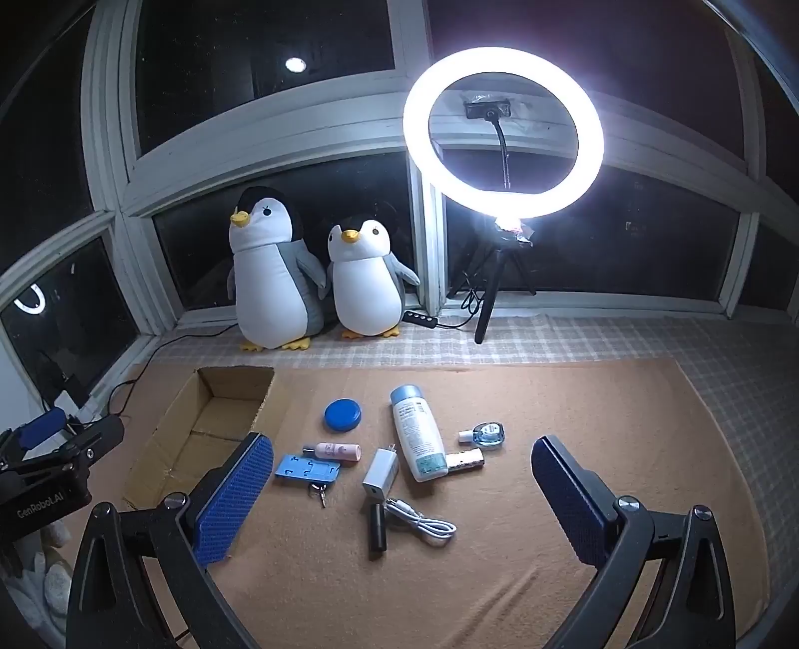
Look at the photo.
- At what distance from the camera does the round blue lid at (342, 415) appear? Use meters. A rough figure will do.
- 0.40 m
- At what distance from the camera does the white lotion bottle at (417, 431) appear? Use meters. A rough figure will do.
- 0.35 m
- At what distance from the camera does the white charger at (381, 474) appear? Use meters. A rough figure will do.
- 0.30 m
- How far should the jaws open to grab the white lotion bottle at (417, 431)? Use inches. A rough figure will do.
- 2 in
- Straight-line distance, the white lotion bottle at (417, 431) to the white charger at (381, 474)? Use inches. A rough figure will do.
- 3 in
